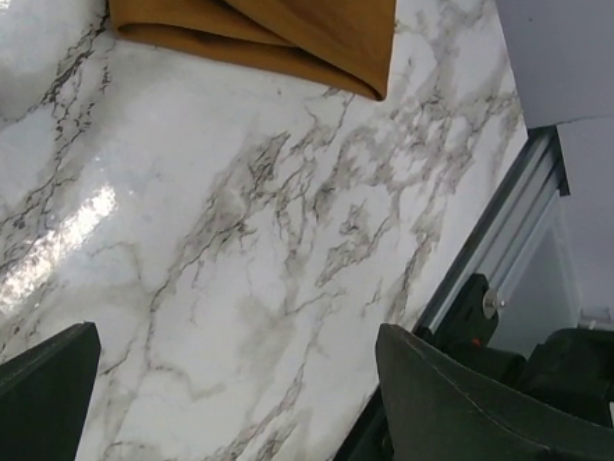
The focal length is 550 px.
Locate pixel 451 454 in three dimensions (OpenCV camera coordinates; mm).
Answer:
(25, 39, 95)

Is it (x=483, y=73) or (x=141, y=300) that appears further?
(x=483, y=73)

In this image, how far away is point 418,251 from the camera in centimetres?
45.3

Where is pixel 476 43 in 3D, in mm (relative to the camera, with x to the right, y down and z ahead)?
(147, -163, 502)

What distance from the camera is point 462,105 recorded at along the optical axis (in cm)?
49.1

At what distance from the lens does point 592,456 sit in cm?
6.2

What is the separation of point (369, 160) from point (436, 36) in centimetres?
13.1

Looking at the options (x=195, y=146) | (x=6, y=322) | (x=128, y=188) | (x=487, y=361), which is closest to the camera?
(x=6, y=322)

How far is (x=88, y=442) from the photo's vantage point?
246 millimetres

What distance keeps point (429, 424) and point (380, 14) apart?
34.1cm

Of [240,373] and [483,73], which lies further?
[483,73]

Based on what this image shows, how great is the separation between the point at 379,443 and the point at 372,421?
20 millimetres

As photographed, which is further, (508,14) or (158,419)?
(508,14)

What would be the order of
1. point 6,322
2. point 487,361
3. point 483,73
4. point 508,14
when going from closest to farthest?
point 6,322 → point 487,361 → point 483,73 → point 508,14

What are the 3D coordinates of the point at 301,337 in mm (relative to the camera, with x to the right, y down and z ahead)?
(-4, 70, 355)

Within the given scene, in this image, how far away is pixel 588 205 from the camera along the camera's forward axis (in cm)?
66.7

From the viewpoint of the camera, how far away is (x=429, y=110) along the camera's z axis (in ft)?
1.480

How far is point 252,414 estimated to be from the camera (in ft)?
1.069

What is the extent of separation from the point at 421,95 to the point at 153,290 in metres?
0.273

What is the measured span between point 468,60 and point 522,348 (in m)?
0.324

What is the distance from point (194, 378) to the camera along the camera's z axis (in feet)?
0.957

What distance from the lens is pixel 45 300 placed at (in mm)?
229

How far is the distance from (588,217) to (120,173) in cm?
59.8
